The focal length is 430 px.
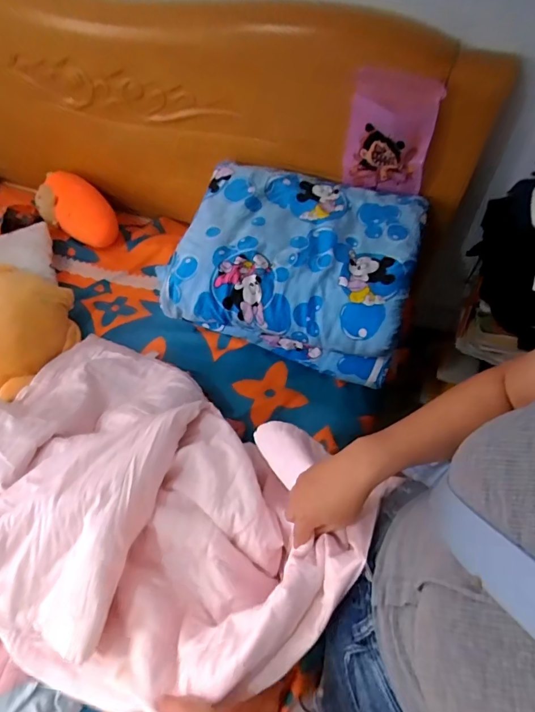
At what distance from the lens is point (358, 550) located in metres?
0.453

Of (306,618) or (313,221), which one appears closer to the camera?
(306,618)

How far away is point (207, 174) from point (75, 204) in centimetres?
38.2

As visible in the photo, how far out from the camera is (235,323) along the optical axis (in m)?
0.931

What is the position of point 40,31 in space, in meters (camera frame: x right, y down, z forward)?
(-0.565, -0.807, 1.073)

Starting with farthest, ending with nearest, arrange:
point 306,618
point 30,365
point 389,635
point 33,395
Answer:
point 30,365 > point 33,395 > point 306,618 > point 389,635

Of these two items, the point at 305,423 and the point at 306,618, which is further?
the point at 305,423

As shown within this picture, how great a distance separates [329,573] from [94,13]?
4.263 feet

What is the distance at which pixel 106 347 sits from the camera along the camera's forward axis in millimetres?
1067

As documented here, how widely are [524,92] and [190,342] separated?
0.937 m

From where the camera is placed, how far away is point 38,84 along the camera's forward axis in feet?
3.870

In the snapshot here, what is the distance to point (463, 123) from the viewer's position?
936 millimetres

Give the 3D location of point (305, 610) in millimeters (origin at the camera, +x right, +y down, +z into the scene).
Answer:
(40, 268, 453)

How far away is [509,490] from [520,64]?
963 mm

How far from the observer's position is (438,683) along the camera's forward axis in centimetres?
24.6

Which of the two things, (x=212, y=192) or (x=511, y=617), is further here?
(x=212, y=192)

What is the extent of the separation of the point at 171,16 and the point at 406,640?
1.159 m

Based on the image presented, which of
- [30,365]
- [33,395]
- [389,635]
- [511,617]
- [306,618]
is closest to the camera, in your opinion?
[511,617]

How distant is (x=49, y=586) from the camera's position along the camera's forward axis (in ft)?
2.027

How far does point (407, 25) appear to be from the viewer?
0.879m

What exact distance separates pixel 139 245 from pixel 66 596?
0.963 m

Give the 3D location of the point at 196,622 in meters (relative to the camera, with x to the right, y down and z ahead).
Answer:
(-0.099, 0.373, 0.602)

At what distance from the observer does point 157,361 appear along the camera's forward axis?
40.36 inches
